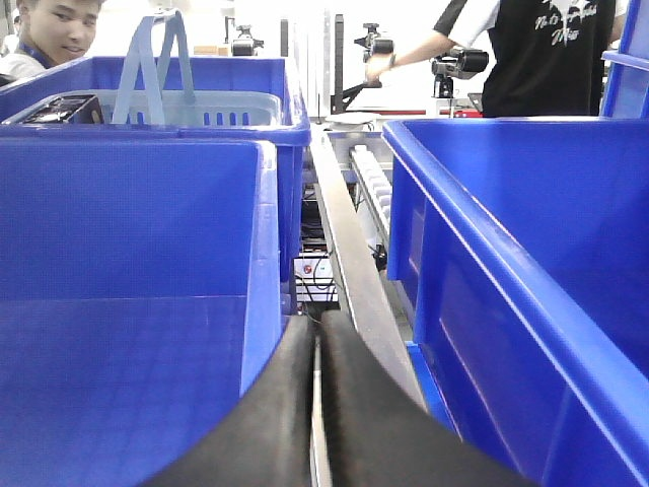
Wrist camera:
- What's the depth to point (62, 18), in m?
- 1.10 m.
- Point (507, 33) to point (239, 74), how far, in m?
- 0.98 m.
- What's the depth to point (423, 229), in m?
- 0.38 m.
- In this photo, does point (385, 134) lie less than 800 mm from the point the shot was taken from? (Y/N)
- Y.
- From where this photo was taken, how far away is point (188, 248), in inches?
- 18 in.
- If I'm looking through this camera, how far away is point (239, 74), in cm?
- 87 cm.
